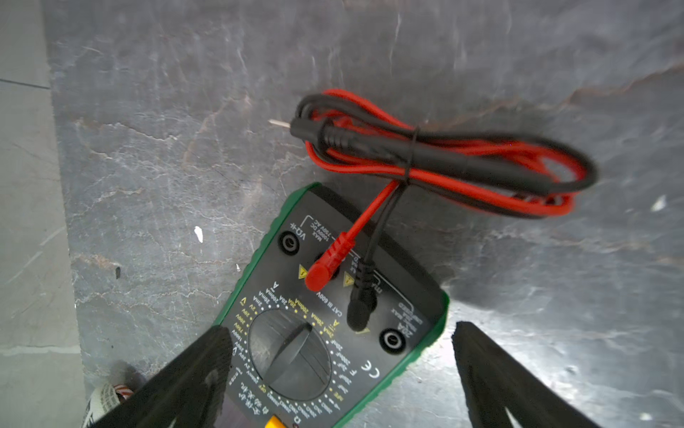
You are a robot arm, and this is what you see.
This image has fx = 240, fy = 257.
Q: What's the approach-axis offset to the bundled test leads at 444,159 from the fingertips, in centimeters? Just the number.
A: 1.1
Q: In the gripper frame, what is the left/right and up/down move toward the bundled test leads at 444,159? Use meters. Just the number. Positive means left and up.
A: -0.032, 0.066
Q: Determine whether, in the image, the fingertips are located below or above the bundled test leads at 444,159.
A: below
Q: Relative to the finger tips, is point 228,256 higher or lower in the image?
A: higher
